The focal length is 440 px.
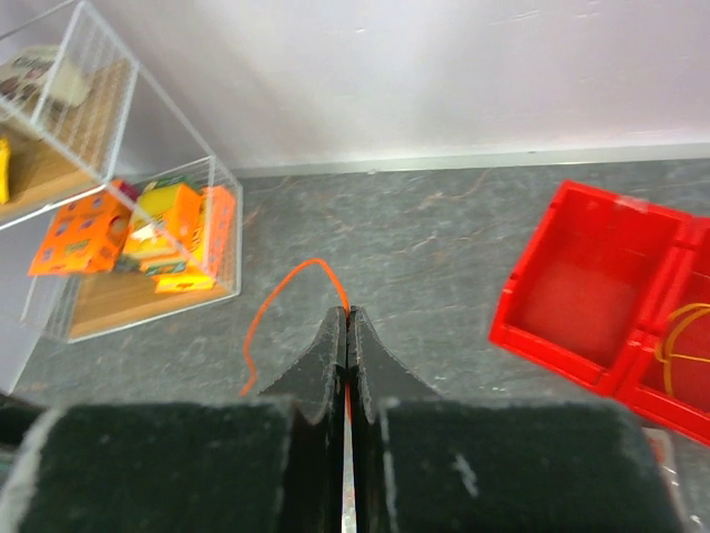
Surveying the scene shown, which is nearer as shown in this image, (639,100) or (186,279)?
(639,100)

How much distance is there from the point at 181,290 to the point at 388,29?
441mm

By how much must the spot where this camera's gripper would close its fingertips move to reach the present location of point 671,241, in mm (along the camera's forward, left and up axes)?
(245, -296, 42)

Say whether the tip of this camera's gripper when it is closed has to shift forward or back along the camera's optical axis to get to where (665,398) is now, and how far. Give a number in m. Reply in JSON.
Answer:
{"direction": "forward", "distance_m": 0.210}

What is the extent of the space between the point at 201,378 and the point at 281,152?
361mm

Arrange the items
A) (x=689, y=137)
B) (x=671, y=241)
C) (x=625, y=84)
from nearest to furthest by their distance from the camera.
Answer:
1. (x=671, y=241)
2. (x=625, y=84)
3. (x=689, y=137)

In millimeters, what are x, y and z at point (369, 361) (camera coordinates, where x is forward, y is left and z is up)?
(98, -4, -21)

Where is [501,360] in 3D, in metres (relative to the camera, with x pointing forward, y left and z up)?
(0.460, -0.159, -0.099)

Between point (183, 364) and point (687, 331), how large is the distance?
58.2 centimetres

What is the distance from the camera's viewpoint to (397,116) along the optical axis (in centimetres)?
57.7

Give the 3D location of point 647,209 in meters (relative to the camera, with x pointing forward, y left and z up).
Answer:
(0.408, -0.279, 0.055)

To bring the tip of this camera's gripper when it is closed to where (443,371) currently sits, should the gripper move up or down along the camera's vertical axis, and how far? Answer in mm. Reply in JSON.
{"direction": "down", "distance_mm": 96}

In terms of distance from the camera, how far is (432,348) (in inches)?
19.30

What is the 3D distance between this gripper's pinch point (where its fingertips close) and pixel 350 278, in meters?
0.416

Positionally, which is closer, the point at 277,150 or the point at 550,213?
the point at 550,213

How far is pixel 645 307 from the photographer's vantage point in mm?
368

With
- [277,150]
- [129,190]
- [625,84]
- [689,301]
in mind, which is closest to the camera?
[689,301]

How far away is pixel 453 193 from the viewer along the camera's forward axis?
57.6 cm

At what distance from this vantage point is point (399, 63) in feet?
1.657

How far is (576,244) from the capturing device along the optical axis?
19.24 inches

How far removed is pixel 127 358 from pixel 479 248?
1.679 ft

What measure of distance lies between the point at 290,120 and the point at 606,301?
1.533 feet

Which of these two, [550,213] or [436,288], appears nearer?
[550,213]

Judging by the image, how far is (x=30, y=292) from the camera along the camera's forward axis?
722 mm

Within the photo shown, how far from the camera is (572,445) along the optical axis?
0.105 feet

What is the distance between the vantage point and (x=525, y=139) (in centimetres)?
56.8

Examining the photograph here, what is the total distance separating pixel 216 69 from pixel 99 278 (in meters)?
0.387
